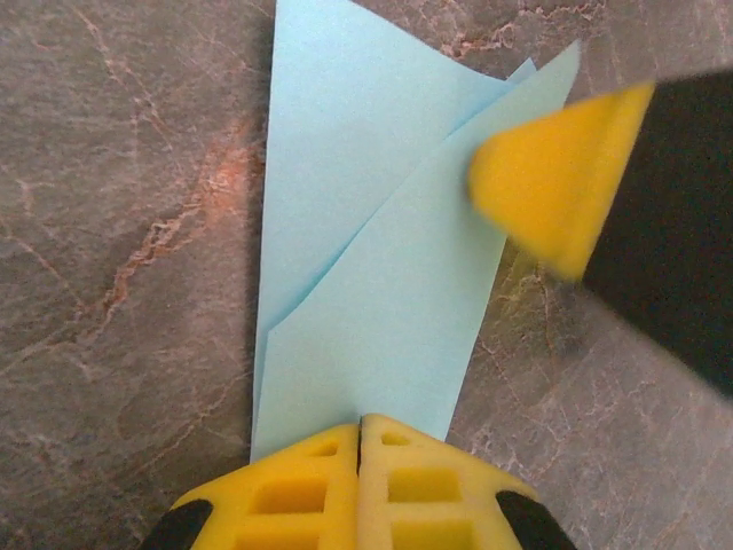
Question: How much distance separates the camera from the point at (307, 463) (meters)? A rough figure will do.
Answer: roughly 0.07 m

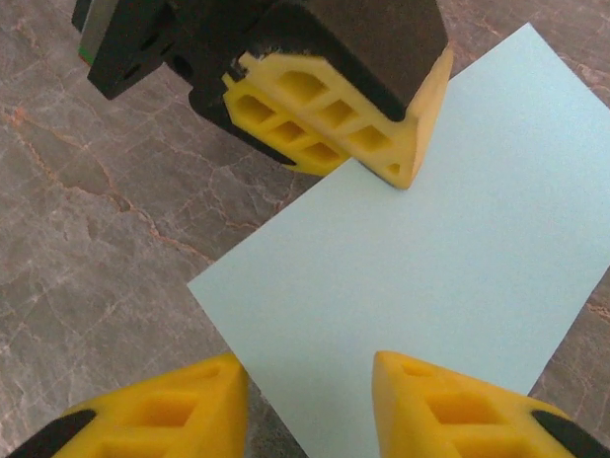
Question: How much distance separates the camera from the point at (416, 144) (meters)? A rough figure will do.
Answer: roughly 0.10 m

